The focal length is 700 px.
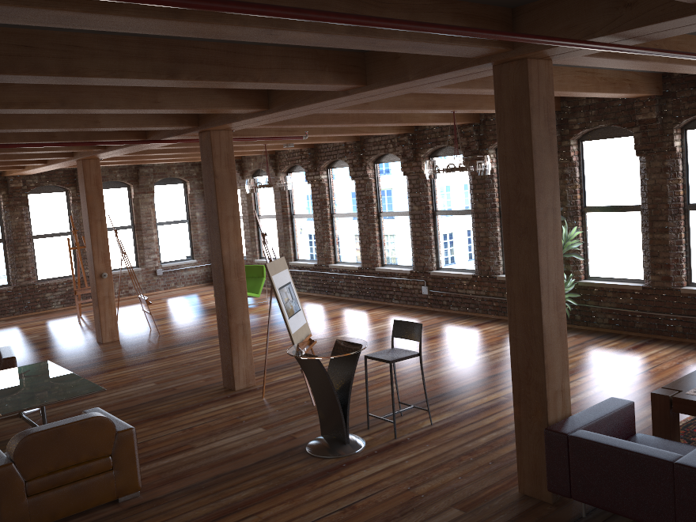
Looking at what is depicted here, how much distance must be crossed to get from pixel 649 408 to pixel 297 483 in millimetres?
3441

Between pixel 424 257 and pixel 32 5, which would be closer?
pixel 32 5

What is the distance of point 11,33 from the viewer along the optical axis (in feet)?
13.0

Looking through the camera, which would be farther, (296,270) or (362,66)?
(296,270)

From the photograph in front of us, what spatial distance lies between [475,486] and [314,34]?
3.55 meters

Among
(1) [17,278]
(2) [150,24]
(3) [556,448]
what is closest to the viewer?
(2) [150,24]

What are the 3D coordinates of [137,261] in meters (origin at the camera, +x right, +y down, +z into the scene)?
(-5.19, 0.01, 17.27)

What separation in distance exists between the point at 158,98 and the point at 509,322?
3531 mm

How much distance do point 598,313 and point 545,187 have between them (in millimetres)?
5663

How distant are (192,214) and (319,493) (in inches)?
532

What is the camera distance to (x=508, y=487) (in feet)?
17.3

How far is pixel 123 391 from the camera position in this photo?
8.77 m

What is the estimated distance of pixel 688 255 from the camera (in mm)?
8917

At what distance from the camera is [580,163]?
9.92 metres

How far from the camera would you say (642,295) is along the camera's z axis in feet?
30.5

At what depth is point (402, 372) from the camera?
8.60 metres

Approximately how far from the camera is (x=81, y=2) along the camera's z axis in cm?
279

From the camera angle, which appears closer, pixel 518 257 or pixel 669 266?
pixel 518 257

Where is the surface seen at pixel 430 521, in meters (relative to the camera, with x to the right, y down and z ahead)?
(0.57, 1.79, 4.85)

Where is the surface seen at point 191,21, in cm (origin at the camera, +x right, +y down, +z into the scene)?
(-70, -107, 310)

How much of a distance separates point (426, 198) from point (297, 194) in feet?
13.4

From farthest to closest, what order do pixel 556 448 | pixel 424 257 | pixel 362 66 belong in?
pixel 424 257, pixel 362 66, pixel 556 448

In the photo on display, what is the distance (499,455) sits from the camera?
5859mm
